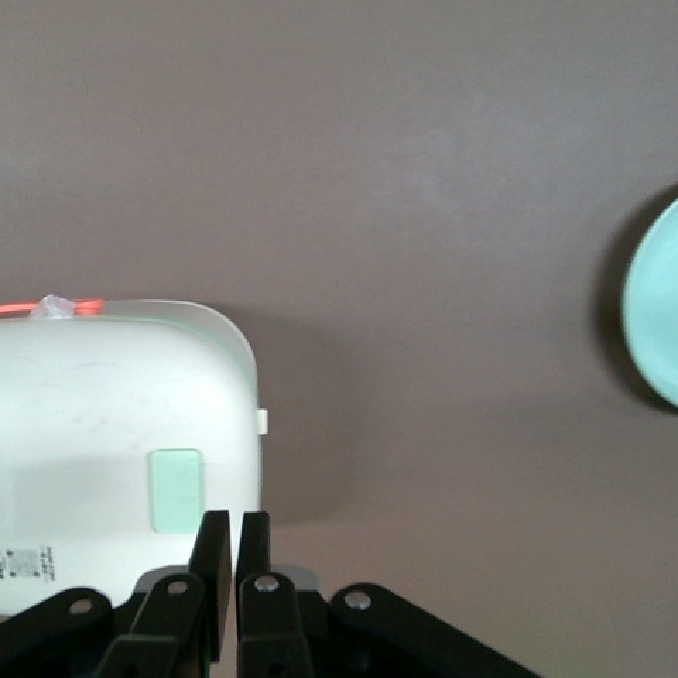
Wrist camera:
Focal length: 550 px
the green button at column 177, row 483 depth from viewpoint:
10.6 inches
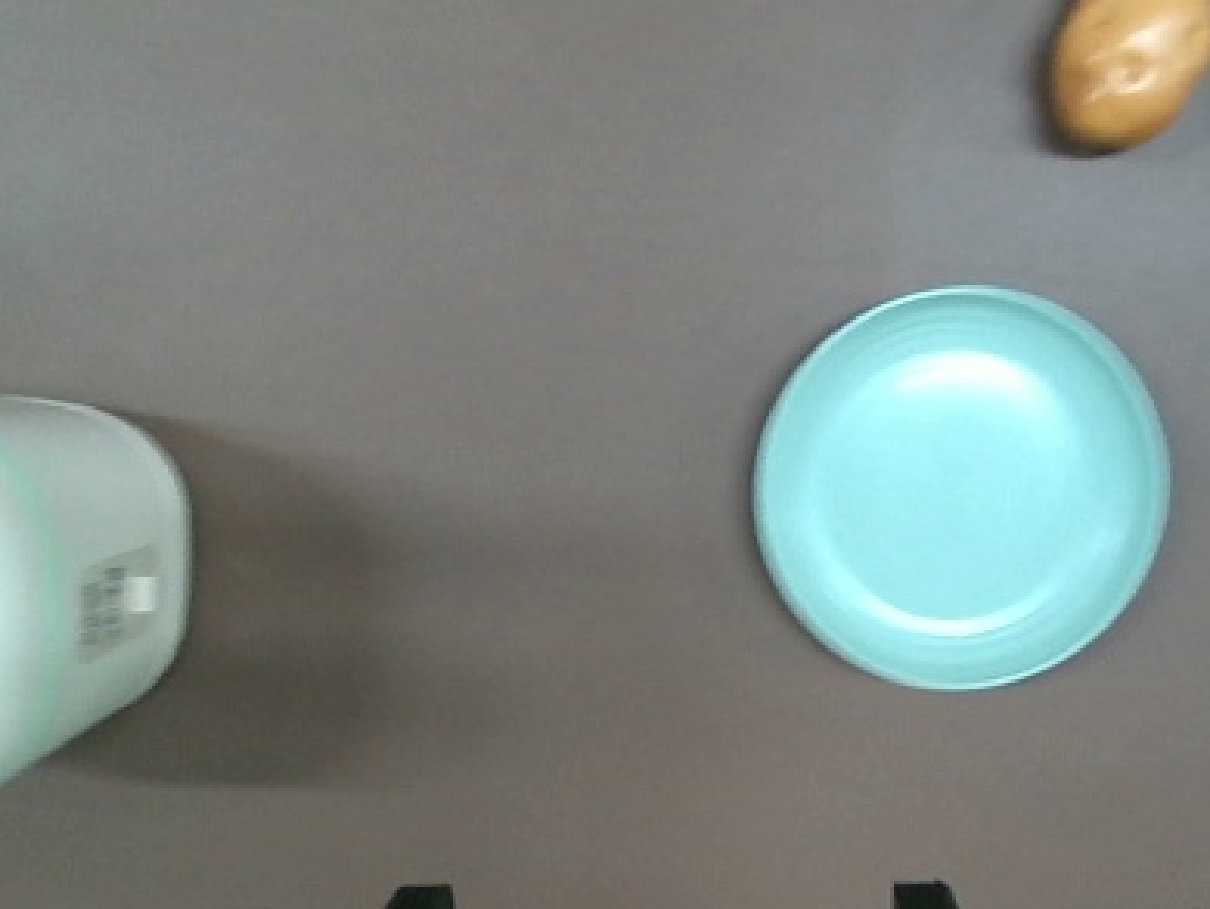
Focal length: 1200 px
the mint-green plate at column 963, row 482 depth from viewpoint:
23.6 inches
